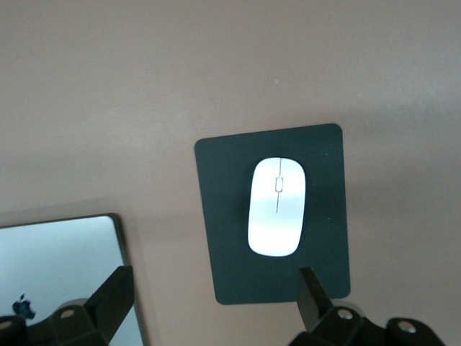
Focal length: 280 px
Query: What is the longest dimension of the mouse near (277,198)? (in centimetres) Round it.
Result: 11 centimeters
Query: How broad is the mouse near (277,198)? (in centimetres) Round it.
Result: 6 centimeters
Query: Distance from the mouse near (277,198) to the silver laptop near (55,262)? (in centimetres) Round it.
Result: 29 centimeters
Query: Which is closer to the camera if you compare the silver laptop near (55,262) and the mouse near (277,198)?
Result: the mouse
